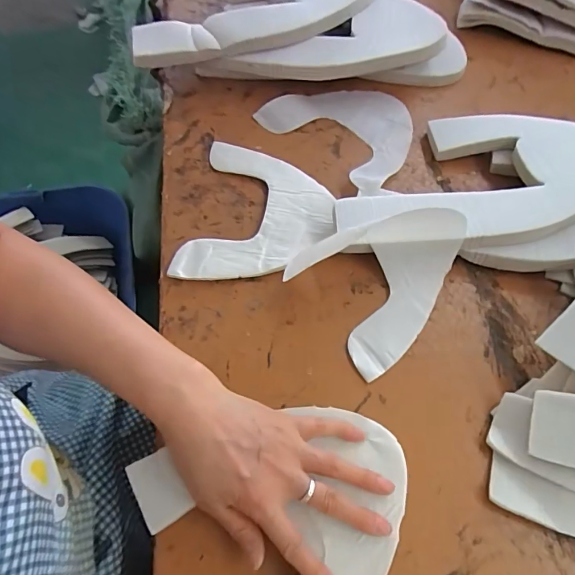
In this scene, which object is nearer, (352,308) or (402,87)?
(352,308)

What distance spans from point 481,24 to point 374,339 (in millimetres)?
539

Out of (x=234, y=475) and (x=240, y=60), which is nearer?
(x=234, y=475)

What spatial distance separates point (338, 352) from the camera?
1.373 ft

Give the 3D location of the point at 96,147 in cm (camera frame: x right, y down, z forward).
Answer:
(-59.8, -43.7, 136.4)

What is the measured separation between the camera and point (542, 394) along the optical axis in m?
0.370

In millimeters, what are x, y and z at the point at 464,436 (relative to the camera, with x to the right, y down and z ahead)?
(158, 133, 387)

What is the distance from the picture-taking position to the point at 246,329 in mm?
425

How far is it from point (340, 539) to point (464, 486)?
4.59 inches

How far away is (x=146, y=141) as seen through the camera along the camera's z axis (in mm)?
686

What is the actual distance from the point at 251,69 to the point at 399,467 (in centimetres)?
48.6

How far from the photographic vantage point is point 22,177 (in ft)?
4.423

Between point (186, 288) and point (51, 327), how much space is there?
13.1 cm

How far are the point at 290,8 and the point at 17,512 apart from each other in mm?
595

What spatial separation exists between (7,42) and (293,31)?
1651mm

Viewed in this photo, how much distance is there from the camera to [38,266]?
0.357 meters

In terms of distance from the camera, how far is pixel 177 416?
0.318 metres

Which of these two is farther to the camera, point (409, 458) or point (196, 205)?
point (196, 205)

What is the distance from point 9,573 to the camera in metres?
0.223

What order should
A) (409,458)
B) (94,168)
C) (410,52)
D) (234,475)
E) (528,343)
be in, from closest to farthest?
(234,475) < (409,458) < (528,343) < (410,52) < (94,168)

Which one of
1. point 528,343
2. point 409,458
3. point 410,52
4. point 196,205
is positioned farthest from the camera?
point 410,52

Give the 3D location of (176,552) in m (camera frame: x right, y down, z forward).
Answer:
(-0.085, 0.203, 0.333)

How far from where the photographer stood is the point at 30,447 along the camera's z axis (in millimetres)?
258
